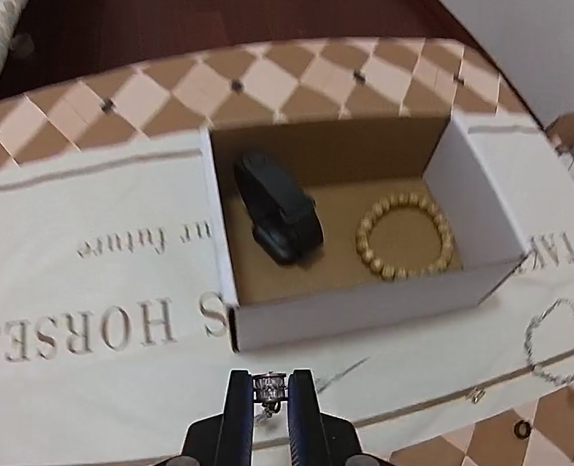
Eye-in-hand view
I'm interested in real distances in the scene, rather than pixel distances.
1. What's the spatial distance between pixel (143, 4) and pixel (431, 280)?
around 1.443 meters
2. How far are pixel (293, 37) and pixel (175, 188) from each other?
around 1.050 meters
3. camera to pixel (175, 188) distance pls
around 0.321 meters
